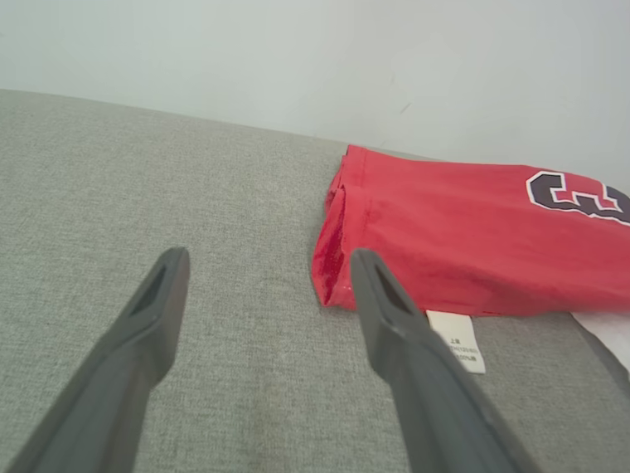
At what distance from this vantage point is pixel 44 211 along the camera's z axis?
0.22 m

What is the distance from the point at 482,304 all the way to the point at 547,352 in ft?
0.13

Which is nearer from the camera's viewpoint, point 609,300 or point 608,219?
point 609,300

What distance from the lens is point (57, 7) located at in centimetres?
45.3

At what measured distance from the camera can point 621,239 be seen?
290mm

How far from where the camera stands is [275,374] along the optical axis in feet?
0.59

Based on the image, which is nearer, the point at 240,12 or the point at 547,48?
the point at 240,12

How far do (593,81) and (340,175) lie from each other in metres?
0.53

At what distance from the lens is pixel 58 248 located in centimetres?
19.9

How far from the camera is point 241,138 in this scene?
0.36m

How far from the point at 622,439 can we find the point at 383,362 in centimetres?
18.9

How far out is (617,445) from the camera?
0.668 feet

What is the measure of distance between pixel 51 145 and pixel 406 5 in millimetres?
458

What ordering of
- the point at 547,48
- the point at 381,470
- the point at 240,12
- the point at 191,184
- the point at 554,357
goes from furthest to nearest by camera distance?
the point at 547,48
the point at 240,12
the point at 191,184
the point at 554,357
the point at 381,470

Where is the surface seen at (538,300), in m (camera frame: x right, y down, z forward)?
(0.122, 0.035, 0.244)

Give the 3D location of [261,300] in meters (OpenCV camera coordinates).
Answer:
(-0.027, 0.033, 0.207)

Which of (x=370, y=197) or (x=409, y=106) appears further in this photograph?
(x=409, y=106)

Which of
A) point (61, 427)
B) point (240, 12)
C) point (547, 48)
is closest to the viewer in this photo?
point (61, 427)

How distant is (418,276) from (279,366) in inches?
3.64

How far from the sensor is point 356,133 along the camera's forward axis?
2.035 ft

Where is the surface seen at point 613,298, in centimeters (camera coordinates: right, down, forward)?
(16.8, 3.5, 25.4)

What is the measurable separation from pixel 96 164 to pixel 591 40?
2.155 feet

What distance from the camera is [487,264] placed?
0.796 ft
